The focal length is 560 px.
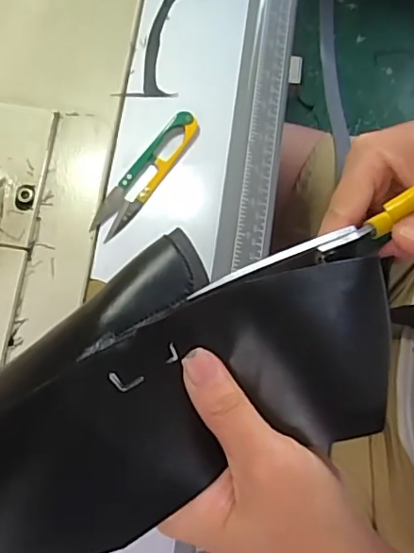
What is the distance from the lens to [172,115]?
39.2 cm

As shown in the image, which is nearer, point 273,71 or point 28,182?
point 28,182

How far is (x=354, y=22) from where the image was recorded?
1.249 m

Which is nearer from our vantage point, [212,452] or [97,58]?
[212,452]

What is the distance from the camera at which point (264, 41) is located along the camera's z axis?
0.407 m

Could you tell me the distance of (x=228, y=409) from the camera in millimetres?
219

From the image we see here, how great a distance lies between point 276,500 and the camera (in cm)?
21.1

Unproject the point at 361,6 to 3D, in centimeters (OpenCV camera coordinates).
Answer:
(36.4, -63.6, 125.4)

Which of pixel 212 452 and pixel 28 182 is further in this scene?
pixel 28 182

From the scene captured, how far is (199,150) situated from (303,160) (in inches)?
6.73

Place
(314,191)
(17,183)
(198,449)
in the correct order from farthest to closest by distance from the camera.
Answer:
(314,191)
(17,183)
(198,449)

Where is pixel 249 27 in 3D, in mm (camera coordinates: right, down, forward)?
(32, -188, 406)

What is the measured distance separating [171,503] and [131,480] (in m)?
0.017

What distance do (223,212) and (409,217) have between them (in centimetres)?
15.5

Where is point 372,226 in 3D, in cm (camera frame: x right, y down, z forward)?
(7.9, -2.4, 26.2)

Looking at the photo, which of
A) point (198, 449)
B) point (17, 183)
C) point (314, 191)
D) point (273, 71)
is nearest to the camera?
point (198, 449)

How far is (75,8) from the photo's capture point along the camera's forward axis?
0.405m

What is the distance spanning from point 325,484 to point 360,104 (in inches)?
44.45

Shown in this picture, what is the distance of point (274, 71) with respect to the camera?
40.9 cm

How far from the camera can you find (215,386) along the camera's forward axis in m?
0.224

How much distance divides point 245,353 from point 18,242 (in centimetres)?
19.6

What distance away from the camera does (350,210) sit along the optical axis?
0.280 meters

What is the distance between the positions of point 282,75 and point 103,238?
0.184m
